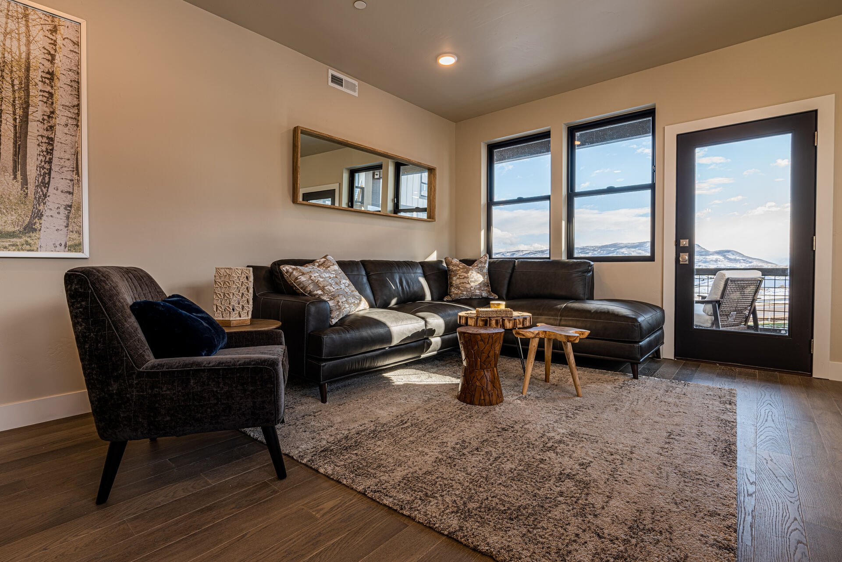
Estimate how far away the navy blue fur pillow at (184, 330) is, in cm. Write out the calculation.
Edges: (130, 306), (226, 341)
Actual span ≈ 40.0 cm
Apparent span = √((226 − 130)² + (341 − 306)²) = 102 px
Focal length ≈ 420 px
Distance from the camera = focal length × actual span / apparent span = 420 × 40.0 / 102 = 164.7 cm
